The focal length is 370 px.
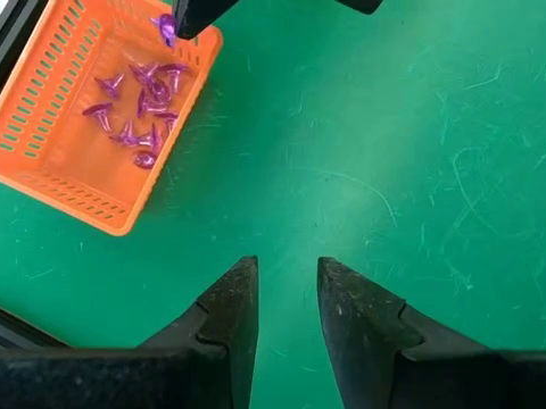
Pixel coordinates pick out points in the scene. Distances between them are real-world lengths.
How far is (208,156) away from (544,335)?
319 millimetres

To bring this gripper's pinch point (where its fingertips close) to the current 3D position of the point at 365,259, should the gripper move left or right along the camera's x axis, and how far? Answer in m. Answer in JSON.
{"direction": "right", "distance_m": 0.071}

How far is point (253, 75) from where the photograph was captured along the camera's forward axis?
303mm

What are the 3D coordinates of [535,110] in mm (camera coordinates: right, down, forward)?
(224, -80, 325)

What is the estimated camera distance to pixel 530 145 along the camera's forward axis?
0.323 metres

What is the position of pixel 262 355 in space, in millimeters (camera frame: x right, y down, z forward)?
(-9, 121, 294)

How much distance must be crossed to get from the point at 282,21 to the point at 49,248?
10.42 inches

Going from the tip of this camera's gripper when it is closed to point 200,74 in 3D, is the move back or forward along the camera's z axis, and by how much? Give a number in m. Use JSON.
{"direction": "forward", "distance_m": 0.132}

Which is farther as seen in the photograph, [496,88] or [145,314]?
[496,88]

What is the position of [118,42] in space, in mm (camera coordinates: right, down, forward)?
(-123, -129, 287)

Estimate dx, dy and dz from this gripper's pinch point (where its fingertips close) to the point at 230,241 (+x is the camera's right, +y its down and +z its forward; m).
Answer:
(-0.040, 0.010, 0.186)

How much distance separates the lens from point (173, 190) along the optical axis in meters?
0.293

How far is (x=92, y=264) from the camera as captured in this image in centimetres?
28.5

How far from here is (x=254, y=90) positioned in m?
0.303

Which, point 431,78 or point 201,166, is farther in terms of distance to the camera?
point 431,78

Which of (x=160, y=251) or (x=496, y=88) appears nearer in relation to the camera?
(x=160, y=251)

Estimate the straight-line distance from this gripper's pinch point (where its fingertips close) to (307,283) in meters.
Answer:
0.197

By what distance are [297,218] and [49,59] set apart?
0.215 m

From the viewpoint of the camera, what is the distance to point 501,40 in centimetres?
32.5

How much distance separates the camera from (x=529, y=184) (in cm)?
32.2

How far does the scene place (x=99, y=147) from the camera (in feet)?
0.931

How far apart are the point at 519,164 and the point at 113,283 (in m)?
0.352

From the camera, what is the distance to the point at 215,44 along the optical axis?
0.241 metres

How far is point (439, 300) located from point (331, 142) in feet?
0.521

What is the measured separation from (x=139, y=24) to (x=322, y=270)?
0.250 meters
